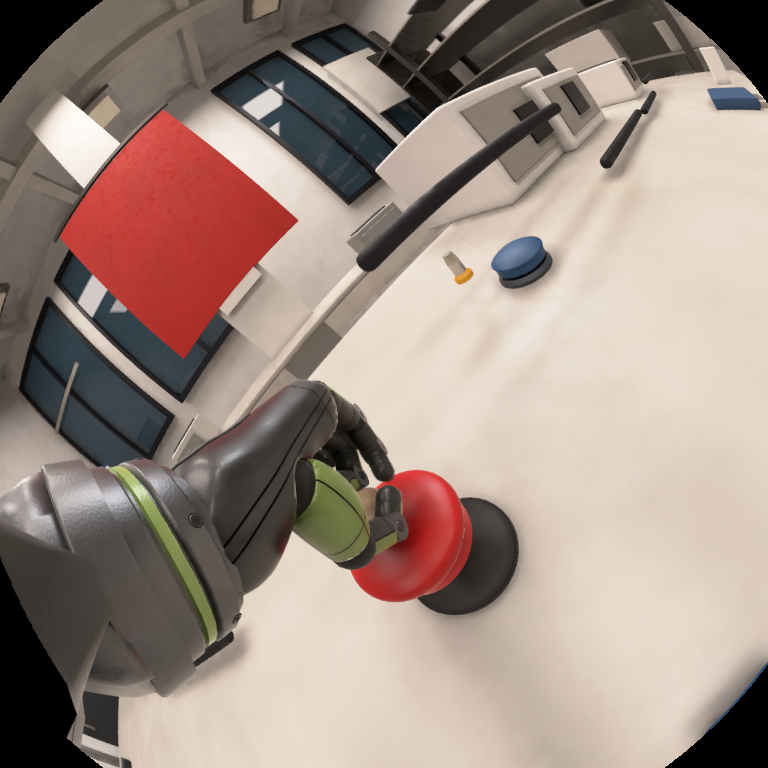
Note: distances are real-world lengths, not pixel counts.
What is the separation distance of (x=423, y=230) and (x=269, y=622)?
4874 mm

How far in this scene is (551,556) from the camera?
17.4 cm

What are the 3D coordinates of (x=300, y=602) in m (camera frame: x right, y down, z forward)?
(-0.122, 0.318, 0.320)

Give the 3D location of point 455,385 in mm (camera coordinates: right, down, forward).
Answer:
(102, 2, 399)

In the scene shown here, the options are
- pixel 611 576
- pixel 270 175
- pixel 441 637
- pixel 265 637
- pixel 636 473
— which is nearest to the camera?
pixel 611 576

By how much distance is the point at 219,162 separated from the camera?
4.320ft

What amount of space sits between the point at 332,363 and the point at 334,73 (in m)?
5.361

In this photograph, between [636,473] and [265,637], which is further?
[265,637]

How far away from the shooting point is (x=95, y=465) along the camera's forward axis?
123.15 inches

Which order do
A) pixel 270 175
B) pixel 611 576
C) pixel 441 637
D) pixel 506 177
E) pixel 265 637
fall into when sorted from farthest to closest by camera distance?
pixel 270 175, pixel 506 177, pixel 265 637, pixel 441 637, pixel 611 576

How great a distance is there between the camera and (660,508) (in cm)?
12.8

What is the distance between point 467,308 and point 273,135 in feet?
15.017

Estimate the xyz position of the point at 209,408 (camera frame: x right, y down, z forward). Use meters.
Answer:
(-2.727, 0.383, 3.901)

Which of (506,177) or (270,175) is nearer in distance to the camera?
(506,177)

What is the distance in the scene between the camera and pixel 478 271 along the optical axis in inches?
22.22

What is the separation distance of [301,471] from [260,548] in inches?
1.28

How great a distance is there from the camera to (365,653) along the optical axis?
210 millimetres

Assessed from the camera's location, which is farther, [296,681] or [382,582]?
[296,681]

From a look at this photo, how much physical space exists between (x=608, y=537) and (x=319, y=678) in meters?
0.350

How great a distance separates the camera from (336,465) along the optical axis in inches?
6.69

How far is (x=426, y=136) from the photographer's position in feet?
2.045

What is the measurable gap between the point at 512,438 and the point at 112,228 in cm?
250.6

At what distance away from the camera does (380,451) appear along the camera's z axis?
0.180 metres
